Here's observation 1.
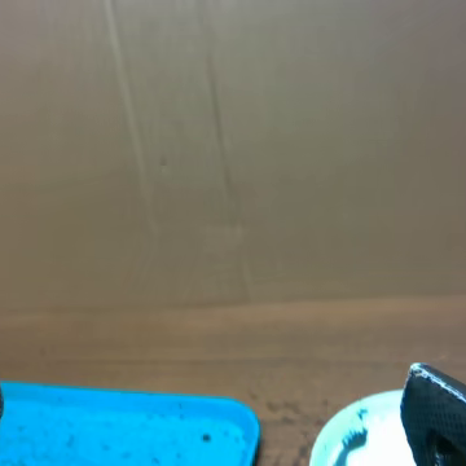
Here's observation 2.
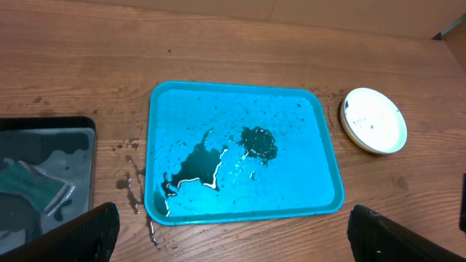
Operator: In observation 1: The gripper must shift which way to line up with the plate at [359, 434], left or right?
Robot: right
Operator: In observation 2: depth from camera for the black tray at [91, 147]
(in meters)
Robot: 0.440
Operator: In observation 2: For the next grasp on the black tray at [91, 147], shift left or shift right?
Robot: left
